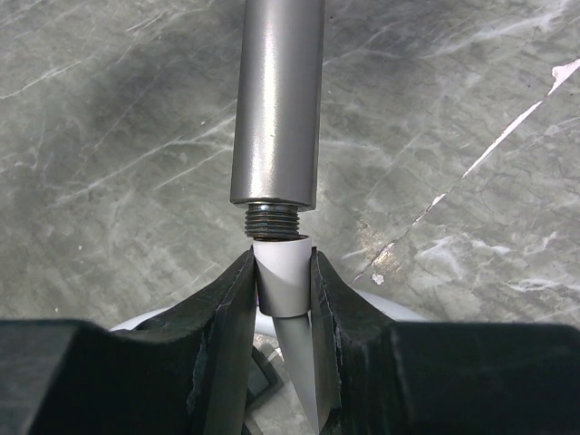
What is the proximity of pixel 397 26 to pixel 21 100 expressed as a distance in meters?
0.329

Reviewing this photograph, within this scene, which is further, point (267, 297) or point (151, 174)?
point (151, 174)

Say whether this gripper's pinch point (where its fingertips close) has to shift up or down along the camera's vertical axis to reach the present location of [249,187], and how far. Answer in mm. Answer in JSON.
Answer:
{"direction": "up", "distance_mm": 29}

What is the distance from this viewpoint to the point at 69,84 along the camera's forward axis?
12.19 inches

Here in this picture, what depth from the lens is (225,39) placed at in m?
0.279

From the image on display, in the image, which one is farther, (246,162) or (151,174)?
(151,174)

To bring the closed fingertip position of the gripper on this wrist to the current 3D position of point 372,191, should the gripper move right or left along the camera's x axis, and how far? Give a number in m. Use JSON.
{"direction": "right", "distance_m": 0.051}

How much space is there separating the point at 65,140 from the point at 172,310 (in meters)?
0.273

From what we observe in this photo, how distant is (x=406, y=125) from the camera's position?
0.220 metres

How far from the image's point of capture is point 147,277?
23.4 cm

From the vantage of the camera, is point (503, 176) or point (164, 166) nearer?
point (503, 176)

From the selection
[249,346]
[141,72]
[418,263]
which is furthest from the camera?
[141,72]

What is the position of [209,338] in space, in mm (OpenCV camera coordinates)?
(-17, 24, 69)

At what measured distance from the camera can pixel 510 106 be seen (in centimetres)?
20.7

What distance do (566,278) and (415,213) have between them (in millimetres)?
79

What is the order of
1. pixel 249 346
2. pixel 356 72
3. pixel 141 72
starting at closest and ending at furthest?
pixel 249 346 < pixel 356 72 < pixel 141 72

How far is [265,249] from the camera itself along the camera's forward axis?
0.130 metres

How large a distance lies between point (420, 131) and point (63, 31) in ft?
1.120

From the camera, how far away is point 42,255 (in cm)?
26.2

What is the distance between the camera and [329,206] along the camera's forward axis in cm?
21.7

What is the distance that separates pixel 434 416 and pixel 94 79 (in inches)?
14.06

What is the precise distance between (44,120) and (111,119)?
2.79 inches

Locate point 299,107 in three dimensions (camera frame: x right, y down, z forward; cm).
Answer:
(0.1, -3.9, 12.9)

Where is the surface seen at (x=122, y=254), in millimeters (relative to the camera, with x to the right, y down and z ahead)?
(-120, 26, 244)

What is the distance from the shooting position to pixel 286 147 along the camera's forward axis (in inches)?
5.02

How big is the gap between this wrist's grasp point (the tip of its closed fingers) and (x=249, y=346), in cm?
4.0

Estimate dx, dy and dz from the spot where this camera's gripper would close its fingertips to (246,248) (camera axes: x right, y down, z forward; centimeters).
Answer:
(-2.6, 0.2, 7.3)
